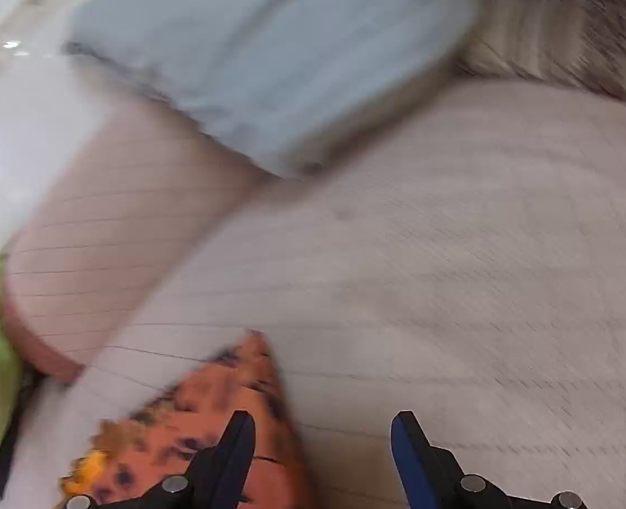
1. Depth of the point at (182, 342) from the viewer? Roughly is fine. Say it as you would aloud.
Twelve inches
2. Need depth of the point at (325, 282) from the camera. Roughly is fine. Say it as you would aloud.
Ten inches
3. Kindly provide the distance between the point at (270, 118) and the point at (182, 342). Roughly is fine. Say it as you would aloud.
Nine inches
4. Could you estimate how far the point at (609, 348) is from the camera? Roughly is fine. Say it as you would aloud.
Five inches
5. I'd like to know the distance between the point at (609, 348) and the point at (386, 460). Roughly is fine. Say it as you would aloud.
Five inches
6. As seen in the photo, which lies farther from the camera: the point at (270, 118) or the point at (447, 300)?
The point at (270, 118)
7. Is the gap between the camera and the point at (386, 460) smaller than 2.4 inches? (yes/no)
No
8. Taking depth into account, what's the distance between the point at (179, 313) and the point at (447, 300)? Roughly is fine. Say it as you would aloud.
Ten inches
